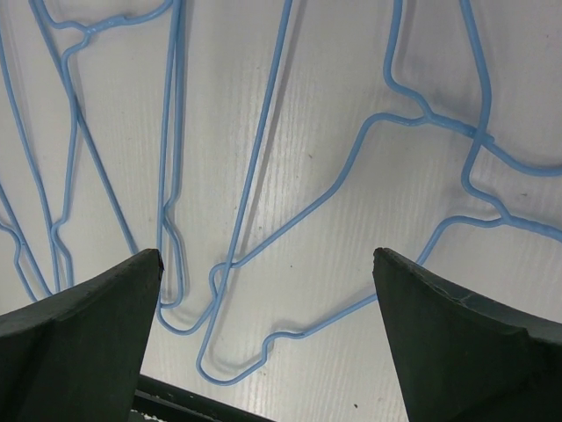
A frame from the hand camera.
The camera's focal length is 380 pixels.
Give the depth of the spot at pixel (x=525, y=336) relative to the camera. 6.7 centimetres
How far apart, point to point, are the spot at pixel (x=33, y=364) and the spot at pixel (x=382, y=39)? 19.1 centimetres
Can you tell if the spot at pixel (x=382, y=39) is more than 14 centimetres away from the camera? True or false? True
The spot at pixel (x=33, y=364) or the spot at pixel (x=38, y=162), which one's closer? The spot at pixel (x=33, y=364)
